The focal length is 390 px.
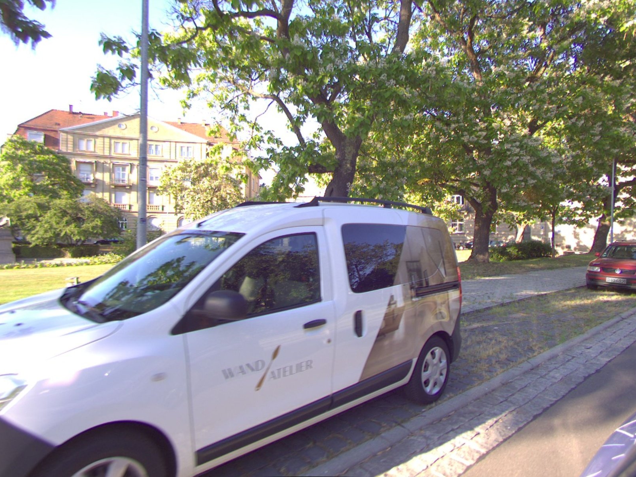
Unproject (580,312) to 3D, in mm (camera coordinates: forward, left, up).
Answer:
(8054, -5276, -1425)

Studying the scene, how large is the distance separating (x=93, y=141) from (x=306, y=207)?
72.7 m

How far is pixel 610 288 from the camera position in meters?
11.7

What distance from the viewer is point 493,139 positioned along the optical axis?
608 inches

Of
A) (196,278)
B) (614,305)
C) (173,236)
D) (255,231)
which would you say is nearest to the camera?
(255,231)

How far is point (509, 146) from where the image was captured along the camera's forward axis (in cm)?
1359

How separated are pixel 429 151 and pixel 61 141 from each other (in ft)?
210

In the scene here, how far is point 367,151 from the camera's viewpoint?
45.6ft

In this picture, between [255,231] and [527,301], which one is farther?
[527,301]

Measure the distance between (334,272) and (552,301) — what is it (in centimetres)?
775

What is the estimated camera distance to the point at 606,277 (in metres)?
11.1

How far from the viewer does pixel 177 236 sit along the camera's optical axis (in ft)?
9.52

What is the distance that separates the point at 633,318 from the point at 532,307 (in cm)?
165

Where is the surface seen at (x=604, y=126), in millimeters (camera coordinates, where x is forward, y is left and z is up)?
(15532, -11142, 4196)

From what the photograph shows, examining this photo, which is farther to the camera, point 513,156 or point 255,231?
point 513,156

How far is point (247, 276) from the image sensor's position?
379 centimetres

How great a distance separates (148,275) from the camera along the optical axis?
2459 millimetres

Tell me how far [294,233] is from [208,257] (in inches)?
24.8

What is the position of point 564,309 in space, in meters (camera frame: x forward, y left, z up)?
(8.23, -5.06, -1.40)

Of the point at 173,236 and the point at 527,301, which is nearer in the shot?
the point at 173,236

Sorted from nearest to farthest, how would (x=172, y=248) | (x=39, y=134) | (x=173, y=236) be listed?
(x=172, y=248)
(x=173, y=236)
(x=39, y=134)

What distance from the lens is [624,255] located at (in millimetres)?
12773

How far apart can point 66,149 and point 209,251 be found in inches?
2875
